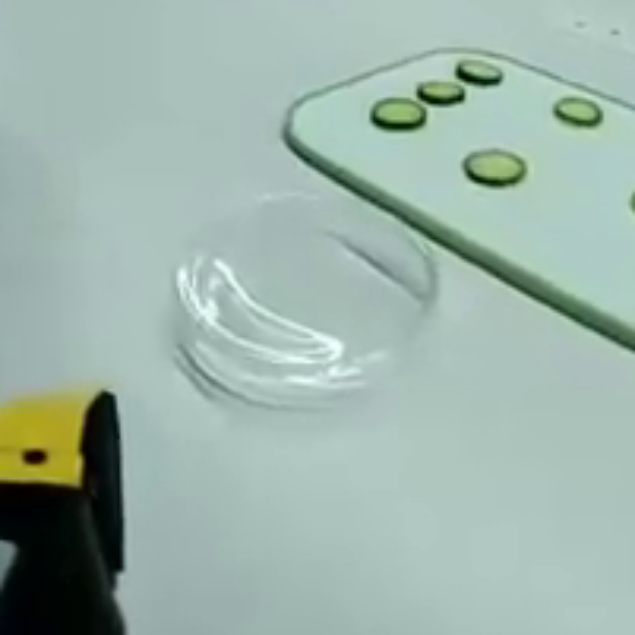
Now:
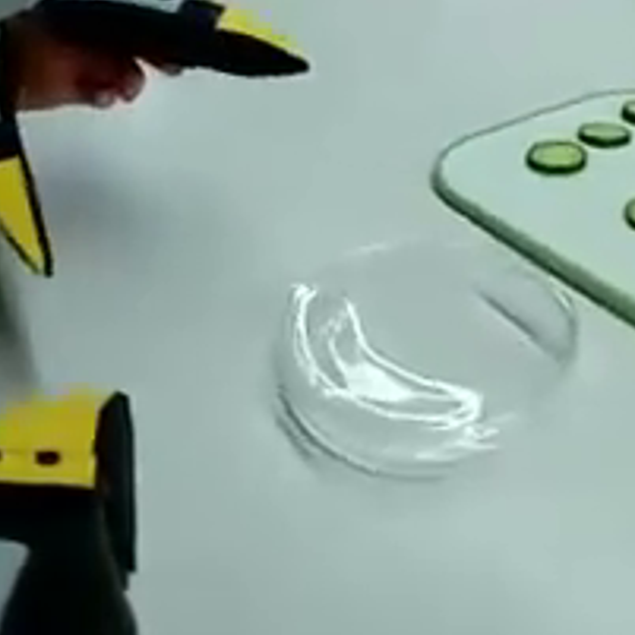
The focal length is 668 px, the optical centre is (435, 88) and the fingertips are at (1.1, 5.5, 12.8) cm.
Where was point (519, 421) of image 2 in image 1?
[391, 360]
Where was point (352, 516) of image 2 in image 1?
[253, 448]
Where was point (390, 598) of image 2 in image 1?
[305, 518]
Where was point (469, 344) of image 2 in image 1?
[340, 288]
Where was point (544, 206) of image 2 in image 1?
[389, 159]
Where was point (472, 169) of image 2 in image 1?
[320, 123]
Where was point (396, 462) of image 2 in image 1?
[285, 396]
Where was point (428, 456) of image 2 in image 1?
[311, 391]
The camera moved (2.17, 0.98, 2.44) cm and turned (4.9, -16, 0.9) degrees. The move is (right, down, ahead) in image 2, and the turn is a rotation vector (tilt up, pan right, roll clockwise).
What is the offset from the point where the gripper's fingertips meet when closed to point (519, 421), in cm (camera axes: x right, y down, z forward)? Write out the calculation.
In image 1: (391, 360)
Lens distortion: too large to triangulate
Depth ~ 20.2 cm
Right of the camera ~ 2.8 cm
Down from the camera ~ 11.2 cm
Offset = (right, down, depth) - fingertips = (2.8, 11.2, 20.2) - (1.1, 5.5, 12.8) = (1.7, 5.7, 7.4) cm
Would the fingertips close on that exact spot? no
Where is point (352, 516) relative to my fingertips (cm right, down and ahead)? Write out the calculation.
In image 1: (253, 448)
Lens distortion: too large to triangulate
Depth ~ 16.5 cm
Right of the camera ~ -2.4 cm
Down from the camera ~ 12.5 cm
Offset = (right, down, depth) - fingertips = (-2.4, 12.5, 16.5) - (1.1, 5.5, 12.8) = (-3.5, 7.0, 3.7) cm
Would the fingertips close on that exact spot? no
